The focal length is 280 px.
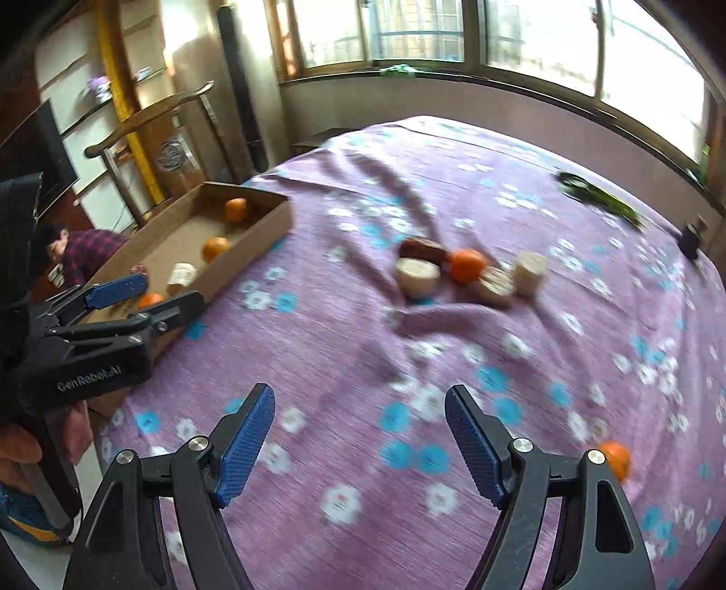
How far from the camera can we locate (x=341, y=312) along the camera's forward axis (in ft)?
0.77

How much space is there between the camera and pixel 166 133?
22.19 inches

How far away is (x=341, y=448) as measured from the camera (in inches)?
6.52

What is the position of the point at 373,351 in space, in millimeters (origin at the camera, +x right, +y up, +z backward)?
(11, -28, -205)

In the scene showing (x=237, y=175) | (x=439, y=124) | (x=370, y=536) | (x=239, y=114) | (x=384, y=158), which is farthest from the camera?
(x=239, y=114)

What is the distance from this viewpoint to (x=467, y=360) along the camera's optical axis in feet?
0.64

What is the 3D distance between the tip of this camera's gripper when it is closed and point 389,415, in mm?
59

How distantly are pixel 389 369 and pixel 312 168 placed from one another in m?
0.38

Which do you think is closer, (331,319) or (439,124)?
(331,319)

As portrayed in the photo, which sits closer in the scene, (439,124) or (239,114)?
(439,124)

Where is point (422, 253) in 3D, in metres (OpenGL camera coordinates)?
(0.057, 0.053, -0.241)

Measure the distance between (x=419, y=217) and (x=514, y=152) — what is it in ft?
1.22

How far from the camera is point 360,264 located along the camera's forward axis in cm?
26.9

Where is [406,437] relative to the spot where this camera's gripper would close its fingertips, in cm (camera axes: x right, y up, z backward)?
(2.9, -4.2, -3.4)

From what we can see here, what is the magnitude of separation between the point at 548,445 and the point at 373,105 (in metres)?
1.71

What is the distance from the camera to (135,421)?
176mm

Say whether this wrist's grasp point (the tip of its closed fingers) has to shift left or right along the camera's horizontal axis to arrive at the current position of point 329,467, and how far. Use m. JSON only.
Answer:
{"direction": "left", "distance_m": 0.020}

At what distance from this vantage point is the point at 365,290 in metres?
0.25

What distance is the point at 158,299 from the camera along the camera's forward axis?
0.746ft

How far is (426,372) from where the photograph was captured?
185 mm

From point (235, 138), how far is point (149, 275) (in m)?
1.88

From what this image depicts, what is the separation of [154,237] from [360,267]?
0.32 meters

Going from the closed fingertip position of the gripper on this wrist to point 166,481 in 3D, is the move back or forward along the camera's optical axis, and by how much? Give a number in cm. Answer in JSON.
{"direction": "back", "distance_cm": 7.4}

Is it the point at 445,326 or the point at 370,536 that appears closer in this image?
the point at 370,536

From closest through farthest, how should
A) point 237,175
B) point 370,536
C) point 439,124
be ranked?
point 370,536
point 439,124
point 237,175

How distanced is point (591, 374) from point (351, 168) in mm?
432

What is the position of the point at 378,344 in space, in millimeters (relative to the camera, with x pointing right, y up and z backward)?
(15, -23, -206)
